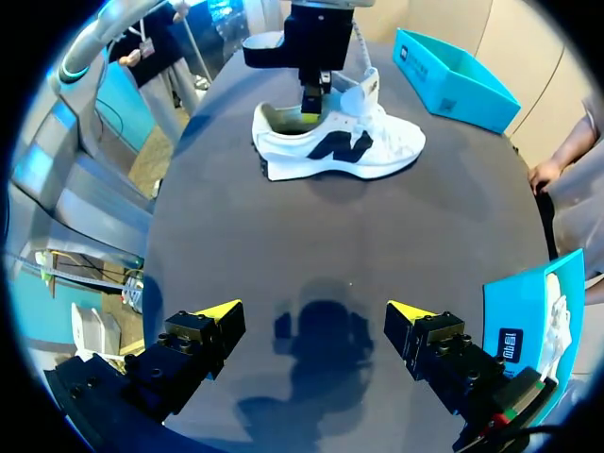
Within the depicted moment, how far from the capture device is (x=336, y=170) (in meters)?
0.325

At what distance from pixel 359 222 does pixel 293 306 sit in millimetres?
156

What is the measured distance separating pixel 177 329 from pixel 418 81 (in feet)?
2.107

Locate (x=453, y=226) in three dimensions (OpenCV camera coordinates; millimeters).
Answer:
(238, -11, 282)

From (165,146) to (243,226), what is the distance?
6.618ft

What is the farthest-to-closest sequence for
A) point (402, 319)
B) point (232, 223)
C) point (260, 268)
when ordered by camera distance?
point (232, 223), point (260, 268), point (402, 319)

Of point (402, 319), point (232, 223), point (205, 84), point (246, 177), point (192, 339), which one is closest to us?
point (192, 339)

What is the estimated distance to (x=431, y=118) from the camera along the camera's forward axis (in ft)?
1.195

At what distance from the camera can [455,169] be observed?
0.317m

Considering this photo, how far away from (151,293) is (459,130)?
2.551 ft

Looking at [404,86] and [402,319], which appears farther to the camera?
[404,86]

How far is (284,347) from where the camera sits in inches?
9.58

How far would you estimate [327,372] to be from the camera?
9.01 inches

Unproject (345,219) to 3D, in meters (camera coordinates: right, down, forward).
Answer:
(0.046, -0.019, 0.296)

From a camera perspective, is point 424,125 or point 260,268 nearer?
point 260,268

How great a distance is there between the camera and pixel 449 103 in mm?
320

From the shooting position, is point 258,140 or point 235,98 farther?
point 235,98

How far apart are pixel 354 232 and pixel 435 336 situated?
9.06 inches

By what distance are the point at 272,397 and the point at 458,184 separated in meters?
0.493

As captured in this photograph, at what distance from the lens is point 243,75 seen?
0.472 meters

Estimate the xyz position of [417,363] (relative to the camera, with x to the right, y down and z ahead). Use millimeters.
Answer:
(46, 59, 66)

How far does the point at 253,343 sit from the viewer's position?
0.808 feet

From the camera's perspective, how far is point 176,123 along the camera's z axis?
39.54 inches
